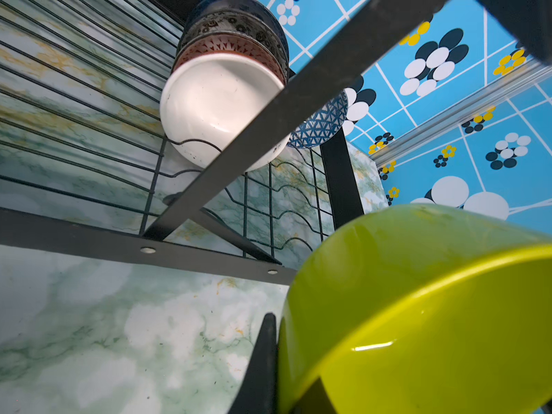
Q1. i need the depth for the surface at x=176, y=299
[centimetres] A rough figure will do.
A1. 20 cm from the camera.

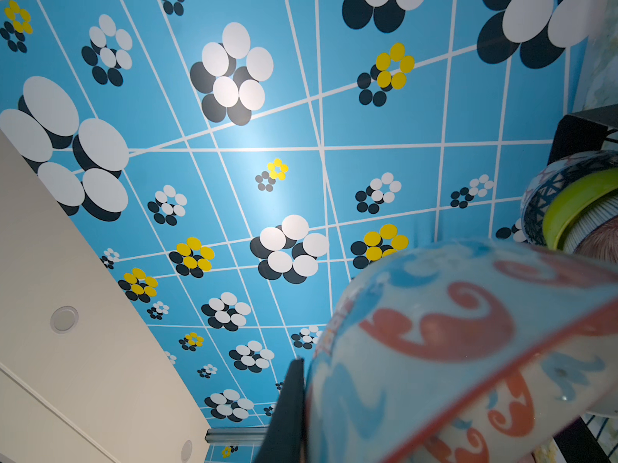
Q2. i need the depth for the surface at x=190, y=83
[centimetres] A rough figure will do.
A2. 40 cm from the camera.

